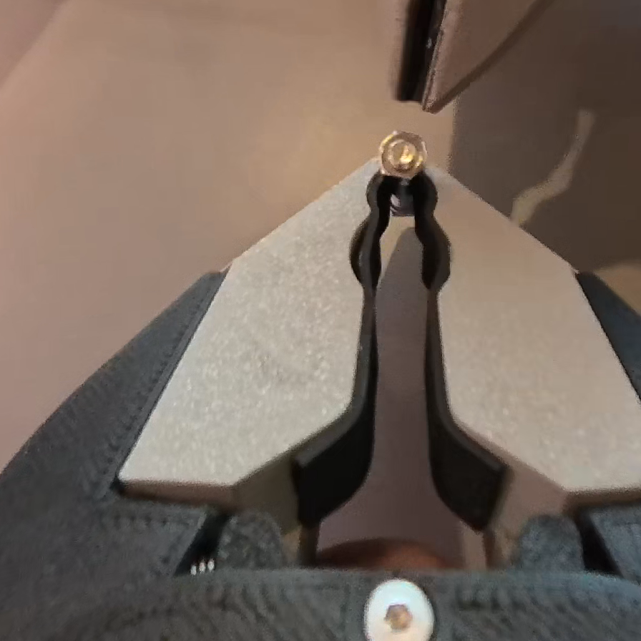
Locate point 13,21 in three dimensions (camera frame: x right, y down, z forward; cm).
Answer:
(-11.0, -11.0, 21.1)

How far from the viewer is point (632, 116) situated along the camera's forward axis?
162 mm

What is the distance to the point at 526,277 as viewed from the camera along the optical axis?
0.295ft

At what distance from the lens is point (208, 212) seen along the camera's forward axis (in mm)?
184

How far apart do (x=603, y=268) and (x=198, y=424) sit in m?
0.129

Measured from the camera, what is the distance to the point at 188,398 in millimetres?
80

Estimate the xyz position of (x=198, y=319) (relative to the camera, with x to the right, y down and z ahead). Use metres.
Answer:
(-0.017, -0.001, 0.091)

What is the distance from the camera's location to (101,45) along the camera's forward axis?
0.665ft

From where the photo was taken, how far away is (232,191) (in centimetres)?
18.3

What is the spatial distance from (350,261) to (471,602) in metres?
0.056

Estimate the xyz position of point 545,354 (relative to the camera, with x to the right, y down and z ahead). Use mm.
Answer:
(32, 4, 79)

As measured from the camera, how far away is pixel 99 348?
0.182 metres

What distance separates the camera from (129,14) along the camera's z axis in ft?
0.666

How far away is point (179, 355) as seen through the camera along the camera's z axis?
0.086 m
